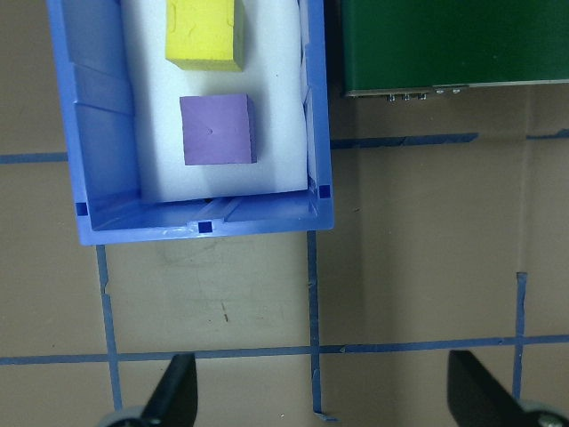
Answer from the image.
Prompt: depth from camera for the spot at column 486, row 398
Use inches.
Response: I'd say 4.4 inches.

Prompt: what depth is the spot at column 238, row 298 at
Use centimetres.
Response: Looks like 50.3 centimetres.

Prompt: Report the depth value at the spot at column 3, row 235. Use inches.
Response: Somewhere near 19.4 inches.

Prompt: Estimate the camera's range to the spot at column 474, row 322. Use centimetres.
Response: Depth: 50.3 centimetres.

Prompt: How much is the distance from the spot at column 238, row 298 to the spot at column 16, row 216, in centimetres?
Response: ~28.1 centimetres

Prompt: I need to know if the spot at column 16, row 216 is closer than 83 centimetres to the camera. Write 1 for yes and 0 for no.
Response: 1

